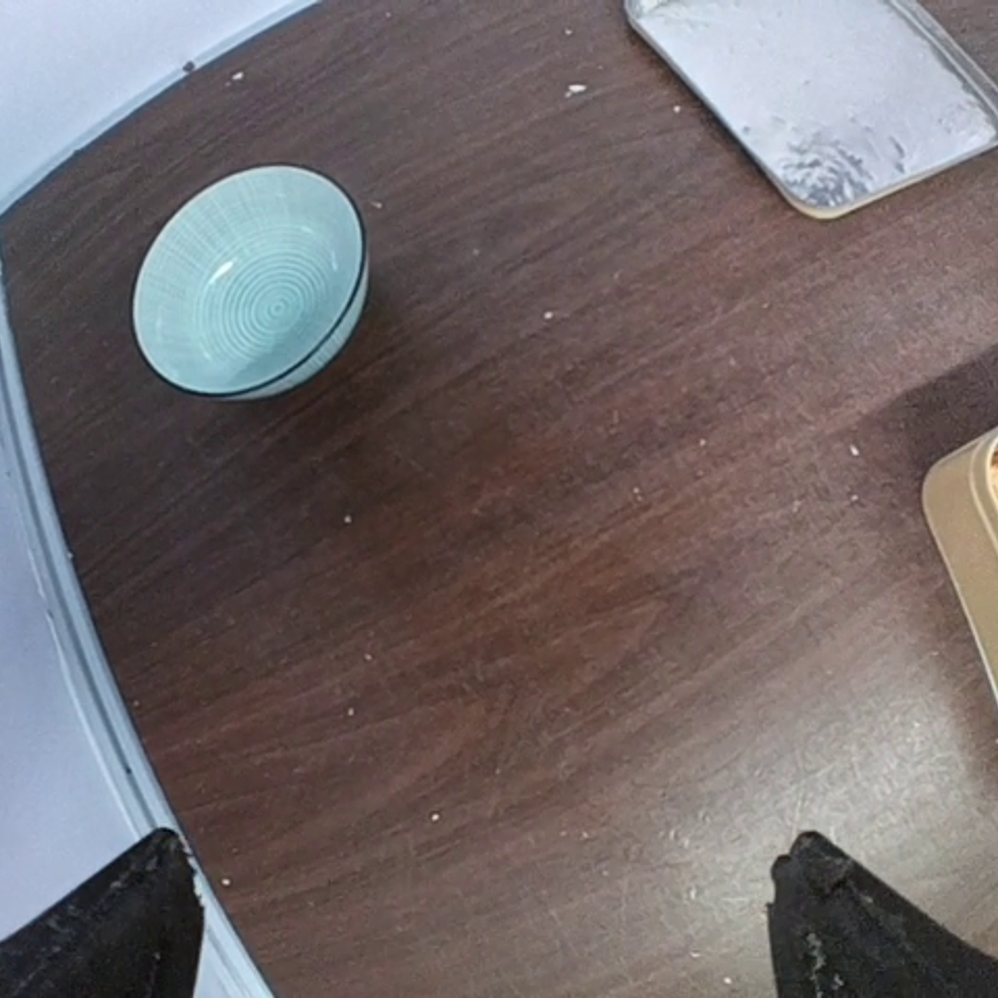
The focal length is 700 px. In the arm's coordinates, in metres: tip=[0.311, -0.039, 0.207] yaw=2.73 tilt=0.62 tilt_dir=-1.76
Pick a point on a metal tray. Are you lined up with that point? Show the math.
Metal tray: at (849, 98)
Where the gripper would land if lowered straight down: (559, 727)
Gap right in the image ~ 0.175 m
Gap up in the image ~ 0.321 m
Image right, in the arm's axes = (cos(yaw), sin(yaw)) = (cos(2.73), sin(2.73)) = (-0.916, 0.400)
Image up, in the arm's axes = (-sin(yaw), cos(yaw)) = (-0.400, -0.916)
Move = gap right * image right + gap up * image up = 0.175 * (-0.916, 0.400) + 0.321 * (-0.400, -0.916) = (-0.289, -0.224) m
Target = tip + move = (0.311, -0.039) + (-0.289, -0.224) = (0.022, -0.263) m
Length of the move = sqrt((-0.289)**2 + (-0.224)**2) = 0.366 m
Lined up (within 0.02 m)? 0.366 >= 0.02, so no
